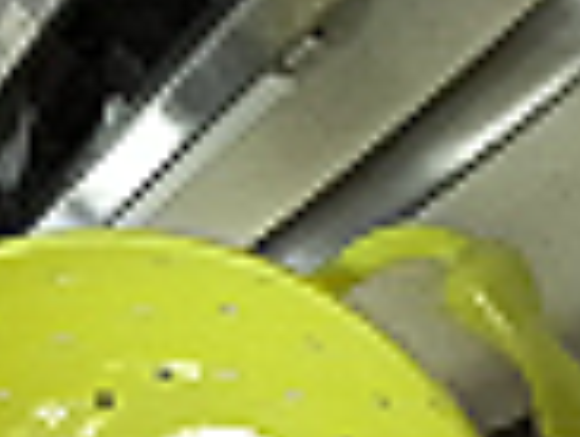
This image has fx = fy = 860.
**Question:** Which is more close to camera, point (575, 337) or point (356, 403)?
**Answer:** Point (356, 403).

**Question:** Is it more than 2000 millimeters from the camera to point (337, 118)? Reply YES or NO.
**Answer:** NO.

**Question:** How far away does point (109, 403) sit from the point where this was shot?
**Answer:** 165 millimeters.

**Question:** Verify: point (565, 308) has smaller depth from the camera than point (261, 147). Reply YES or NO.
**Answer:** YES.

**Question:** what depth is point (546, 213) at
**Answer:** 886 millimeters.

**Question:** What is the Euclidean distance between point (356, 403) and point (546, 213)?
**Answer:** 775 millimeters.

